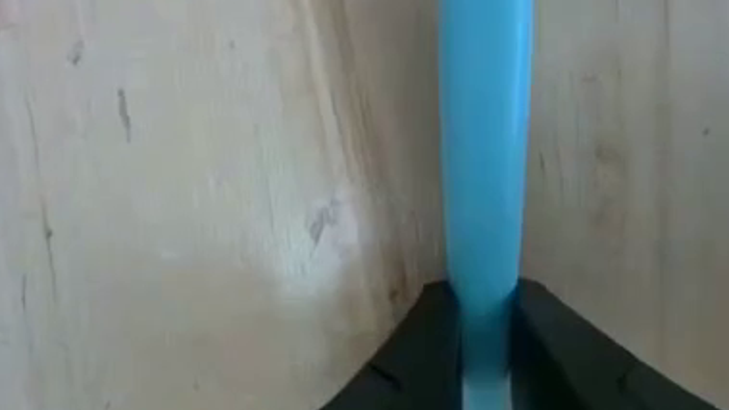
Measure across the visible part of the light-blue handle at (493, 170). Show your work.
True size ≈ 1.1 cm
Edge pixels: (443, 170), (524, 170)
Apparent size = 524 - 443 = 81 px
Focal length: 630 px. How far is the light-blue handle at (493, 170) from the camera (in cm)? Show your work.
Distance = focal length · true size / apparent size = 630 · 1.1 / 81 = 8.6 cm
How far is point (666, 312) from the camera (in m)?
0.094
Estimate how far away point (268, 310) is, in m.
0.094
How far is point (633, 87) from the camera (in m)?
0.092
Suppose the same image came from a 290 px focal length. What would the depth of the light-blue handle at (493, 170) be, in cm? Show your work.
Distance = focal length · true size / apparent size = 290 · 1.1 / 81 = 3.9 cm
